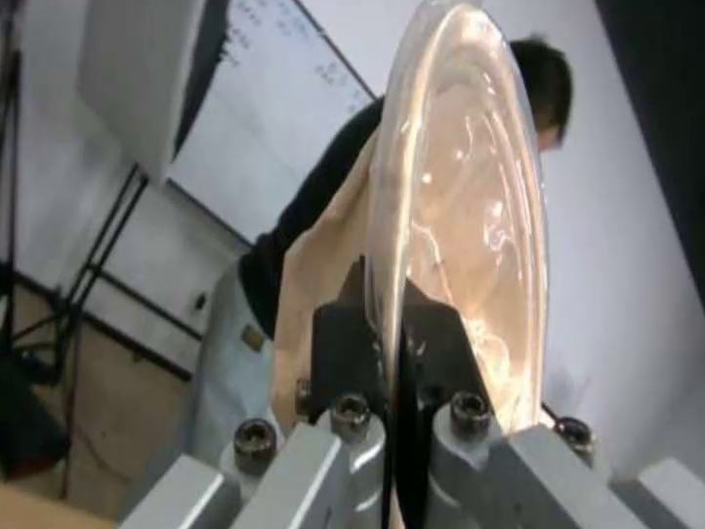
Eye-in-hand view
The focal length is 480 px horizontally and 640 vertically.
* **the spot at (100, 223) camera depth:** 2.53m
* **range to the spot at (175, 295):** 2.79m
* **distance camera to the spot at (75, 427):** 1.96m
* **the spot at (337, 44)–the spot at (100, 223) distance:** 1.49m
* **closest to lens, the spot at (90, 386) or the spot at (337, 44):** the spot at (90, 386)
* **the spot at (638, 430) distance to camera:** 5.19m
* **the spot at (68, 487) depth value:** 1.74m
